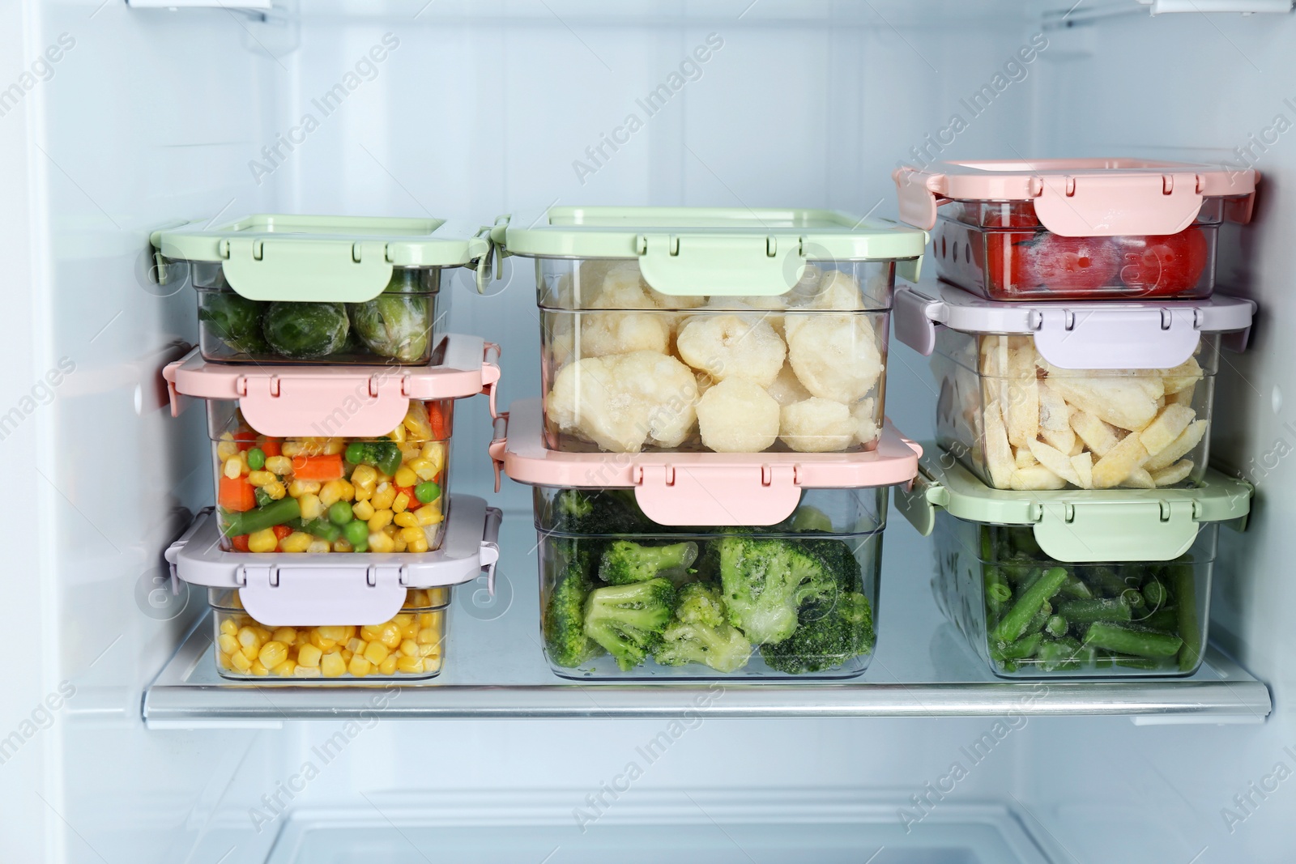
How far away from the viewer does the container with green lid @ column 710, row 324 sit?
81.8 cm.
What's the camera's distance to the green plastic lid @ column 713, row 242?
79.5 cm.
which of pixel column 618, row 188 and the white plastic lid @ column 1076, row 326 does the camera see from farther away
Pixel column 618, row 188.
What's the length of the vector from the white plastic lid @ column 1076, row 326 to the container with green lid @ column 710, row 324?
16.5 cm.
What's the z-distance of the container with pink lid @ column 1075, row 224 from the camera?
82.0 cm.
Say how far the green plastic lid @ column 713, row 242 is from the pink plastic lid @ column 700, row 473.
10.3 cm.
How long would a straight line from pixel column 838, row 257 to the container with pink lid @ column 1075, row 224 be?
11.1 cm.
